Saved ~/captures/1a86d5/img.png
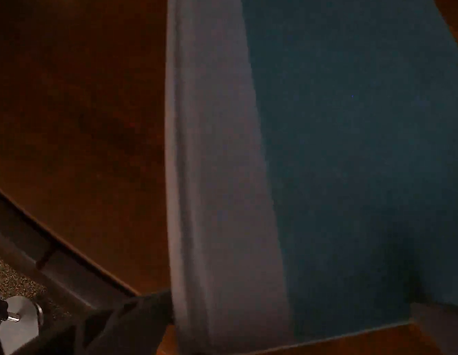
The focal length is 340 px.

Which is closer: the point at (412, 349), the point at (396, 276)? point at (396, 276)
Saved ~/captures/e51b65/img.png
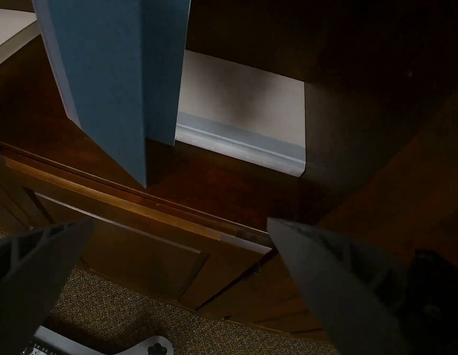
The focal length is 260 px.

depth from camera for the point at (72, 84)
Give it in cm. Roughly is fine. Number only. 24
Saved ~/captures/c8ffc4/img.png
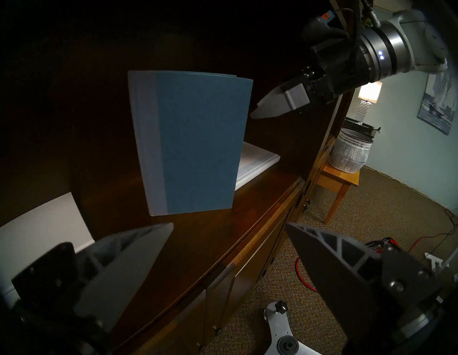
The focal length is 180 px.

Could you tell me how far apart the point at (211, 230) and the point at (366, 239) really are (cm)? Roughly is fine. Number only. 163
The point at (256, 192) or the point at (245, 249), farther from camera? point at (256, 192)
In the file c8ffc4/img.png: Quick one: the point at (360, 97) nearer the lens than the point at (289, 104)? No.
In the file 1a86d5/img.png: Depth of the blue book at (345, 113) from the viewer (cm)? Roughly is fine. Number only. 13
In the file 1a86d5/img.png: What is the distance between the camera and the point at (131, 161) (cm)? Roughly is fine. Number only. 16
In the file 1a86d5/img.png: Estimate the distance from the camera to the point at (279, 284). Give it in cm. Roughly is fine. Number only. 10
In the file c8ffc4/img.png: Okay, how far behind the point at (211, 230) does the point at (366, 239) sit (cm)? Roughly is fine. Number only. 101
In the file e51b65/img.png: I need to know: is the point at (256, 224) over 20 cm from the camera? Yes.
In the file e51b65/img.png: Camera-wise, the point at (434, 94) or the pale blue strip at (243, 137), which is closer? point at (434, 94)
